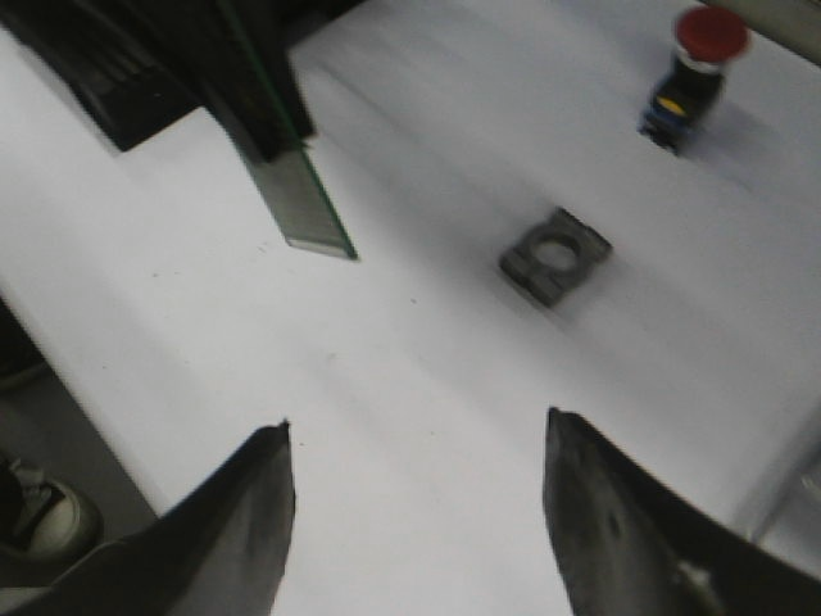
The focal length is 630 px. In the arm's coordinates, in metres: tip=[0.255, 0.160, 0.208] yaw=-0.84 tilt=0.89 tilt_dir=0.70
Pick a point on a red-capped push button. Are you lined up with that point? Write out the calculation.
Red-capped push button: at (713, 35)
Going straight down, the gripper lands at: (405, 588)
Gap right in the image ~ 0.165 m
Gap up in the image ~ 0.259 m
Image right, in the arm's axes = (cos(yaw), sin(yaw)) = (cos(-0.84), sin(-0.84)) = (0.667, -0.745)
Image up, in the arm's axes = (-sin(yaw), cos(yaw)) = (0.745, 0.667)
Move = gap right * image right + gap up * image up = 0.165 * (0.667, -0.745) + 0.259 * (0.745, 0.667) = (0.303, 0.050) m
Target = tip + move = (0.255, 0.160) + (0.303, 0.050) = (0.558, 0.210) m
Length of the move = sqrt(0.303**2 + 0.050**2) = 0.307 m
Lined up (within 0.02 m)? 0.307 >= 0.02, so no
